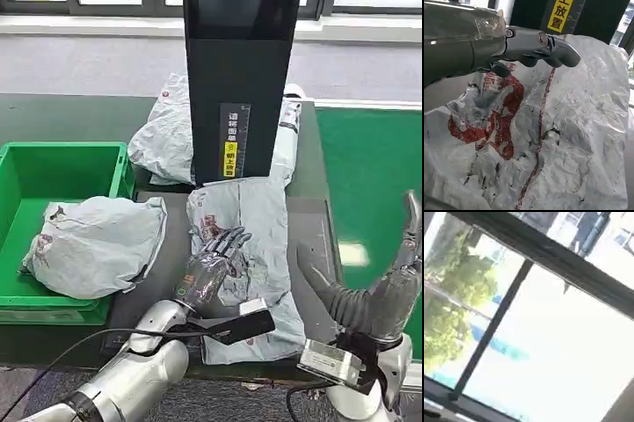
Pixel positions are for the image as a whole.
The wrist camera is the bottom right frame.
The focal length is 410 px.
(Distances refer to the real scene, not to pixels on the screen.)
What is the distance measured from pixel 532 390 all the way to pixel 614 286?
2.807 ft

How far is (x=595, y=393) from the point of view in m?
2.63

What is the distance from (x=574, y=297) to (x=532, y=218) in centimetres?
52.9

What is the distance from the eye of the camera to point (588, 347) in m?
2.57

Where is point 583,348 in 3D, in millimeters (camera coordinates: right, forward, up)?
(353, 2577, -205)

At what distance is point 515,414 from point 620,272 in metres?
1.15

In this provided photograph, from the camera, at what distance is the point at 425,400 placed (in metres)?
2.60

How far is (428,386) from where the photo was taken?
103.73 inches

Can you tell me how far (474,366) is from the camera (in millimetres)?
2625

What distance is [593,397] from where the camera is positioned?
2.64m

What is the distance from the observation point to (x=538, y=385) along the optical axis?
8.729 feet

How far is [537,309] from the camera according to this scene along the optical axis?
100.44 inches

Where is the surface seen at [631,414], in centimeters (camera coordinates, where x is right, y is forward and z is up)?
(64.0, 244.3, -60.5)

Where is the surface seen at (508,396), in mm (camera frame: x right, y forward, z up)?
(-127, 2696, -521)

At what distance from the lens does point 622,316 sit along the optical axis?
2504mm

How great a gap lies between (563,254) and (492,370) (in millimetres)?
866

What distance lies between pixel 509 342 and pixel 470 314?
0.29m
